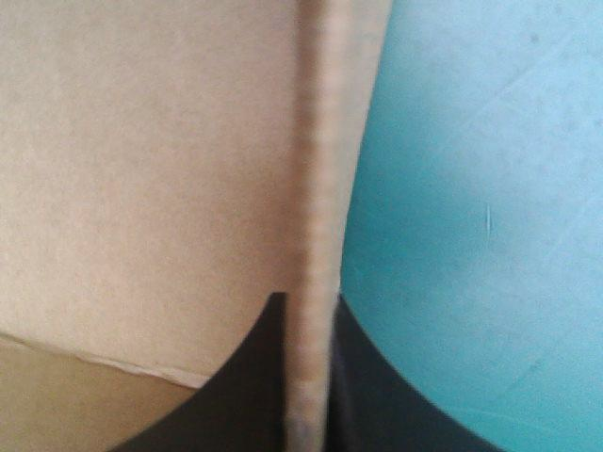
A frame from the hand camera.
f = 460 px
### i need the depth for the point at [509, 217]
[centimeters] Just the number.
15.3

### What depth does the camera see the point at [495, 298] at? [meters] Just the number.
0.161

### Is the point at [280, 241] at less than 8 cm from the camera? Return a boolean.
false

